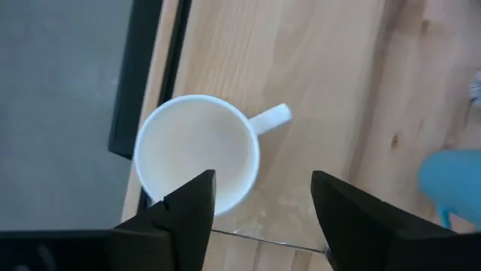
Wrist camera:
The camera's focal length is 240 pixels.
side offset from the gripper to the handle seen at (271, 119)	right by 11mm
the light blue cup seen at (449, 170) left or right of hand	right
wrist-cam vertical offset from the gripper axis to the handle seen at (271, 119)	up by 7mm
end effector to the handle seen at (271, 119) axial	77mm
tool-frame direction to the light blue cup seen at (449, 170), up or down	down
